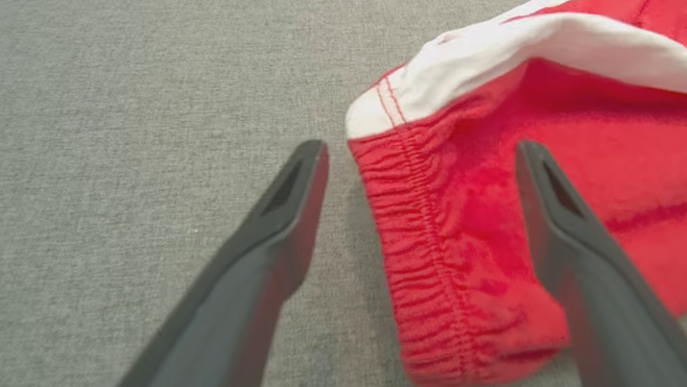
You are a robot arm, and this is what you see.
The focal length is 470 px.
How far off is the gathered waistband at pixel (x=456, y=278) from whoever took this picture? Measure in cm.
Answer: 13.0
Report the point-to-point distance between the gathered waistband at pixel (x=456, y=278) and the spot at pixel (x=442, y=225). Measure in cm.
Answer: 1.5
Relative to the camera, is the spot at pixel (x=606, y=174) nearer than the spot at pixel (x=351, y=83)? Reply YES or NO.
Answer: YES
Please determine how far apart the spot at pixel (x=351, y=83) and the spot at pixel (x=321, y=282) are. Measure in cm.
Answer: 10.1
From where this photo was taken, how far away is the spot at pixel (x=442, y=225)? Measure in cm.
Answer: 13.4
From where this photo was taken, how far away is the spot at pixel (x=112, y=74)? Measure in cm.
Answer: 23.0
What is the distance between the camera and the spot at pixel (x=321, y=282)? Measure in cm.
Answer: 16.6
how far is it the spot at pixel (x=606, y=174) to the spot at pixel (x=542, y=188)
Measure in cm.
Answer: 9.1
